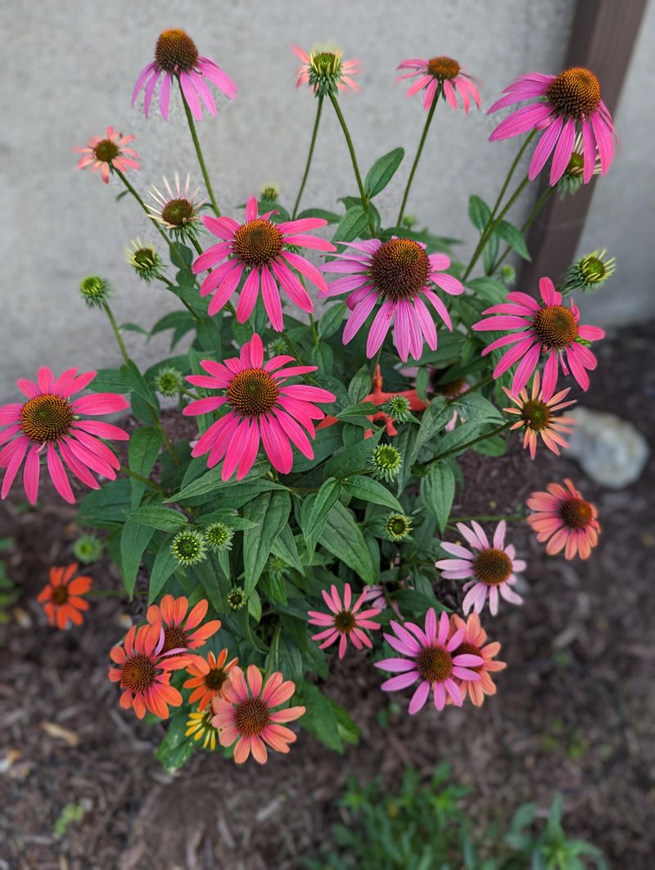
Between the green leaf seen at 263,534 and the pink coneflower flower seen at 256,411, what's the distance?
Answer: 0.092 metres
What's the distance from my viewpoint to the small stone?
Answer: 1.319 metres
Which is closer to where the photo was taken from, the spot at 31,654 or the green leaf seen at 263,534?
Answer: the green leaf seen at 263,534
How much is the distance from the flower stem seen at 198,152 to the small stone seen at 607,448?
Answer: 0.879 metres
The spiky cone center seen at 400,268 and the orange coneflower flower seen at 65,596: which is further from the camera?
Answer: the orange coneflower flower
Quick one: depth of the pink coneflower flower seen at 256,411?
Answer: 0.562 metres
